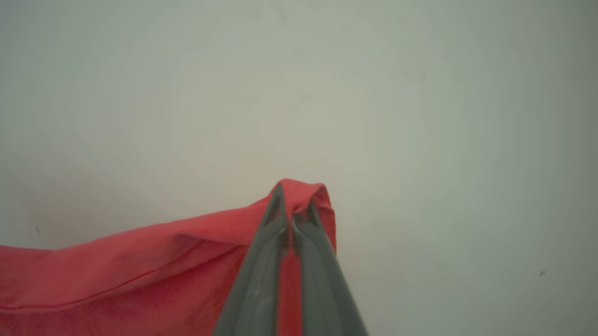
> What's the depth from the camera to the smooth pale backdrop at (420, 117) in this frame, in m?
about 0.228 metres
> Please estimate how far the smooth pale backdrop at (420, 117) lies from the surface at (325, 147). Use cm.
about 9.9 centimetres
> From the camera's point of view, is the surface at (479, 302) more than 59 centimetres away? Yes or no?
no
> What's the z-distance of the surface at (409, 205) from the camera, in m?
about 0.220 metres
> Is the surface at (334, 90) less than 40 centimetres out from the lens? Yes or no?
yes
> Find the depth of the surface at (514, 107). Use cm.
about 21.9 centimetres
